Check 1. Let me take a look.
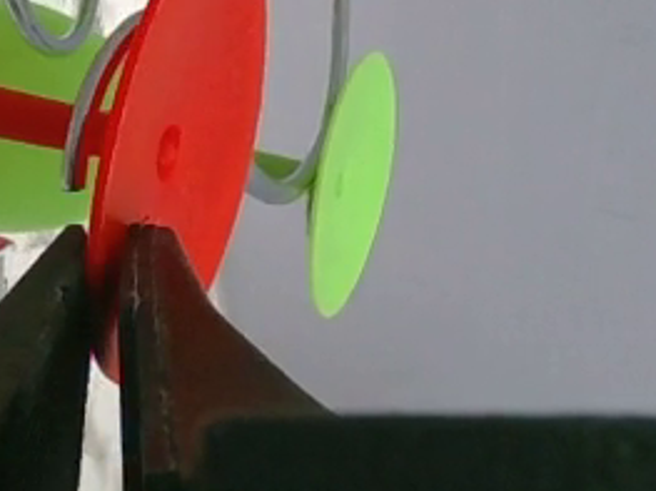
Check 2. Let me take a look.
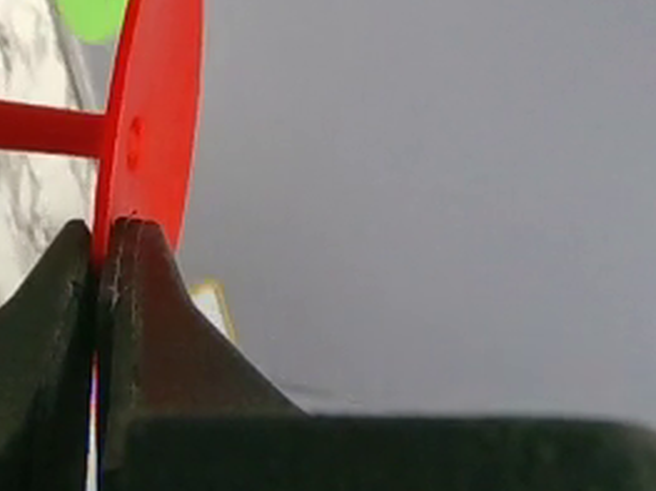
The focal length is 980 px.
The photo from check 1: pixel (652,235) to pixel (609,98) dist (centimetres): 12
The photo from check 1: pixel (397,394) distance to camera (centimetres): 96
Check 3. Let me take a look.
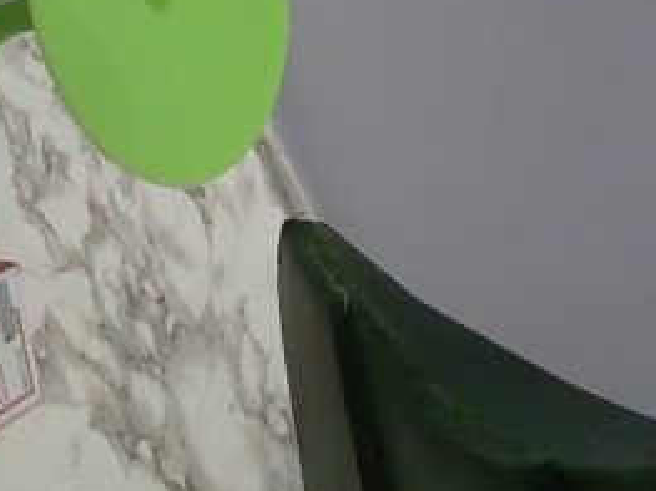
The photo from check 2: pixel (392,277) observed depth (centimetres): 98
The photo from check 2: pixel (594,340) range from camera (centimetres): 97
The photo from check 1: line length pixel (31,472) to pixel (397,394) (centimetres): 90
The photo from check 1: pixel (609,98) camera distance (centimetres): 67
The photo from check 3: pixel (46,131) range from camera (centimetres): 48
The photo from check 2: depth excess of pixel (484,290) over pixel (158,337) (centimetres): 86
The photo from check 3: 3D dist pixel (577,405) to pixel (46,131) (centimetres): 43
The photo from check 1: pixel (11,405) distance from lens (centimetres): 8
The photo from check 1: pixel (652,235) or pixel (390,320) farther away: pixel (390,320)
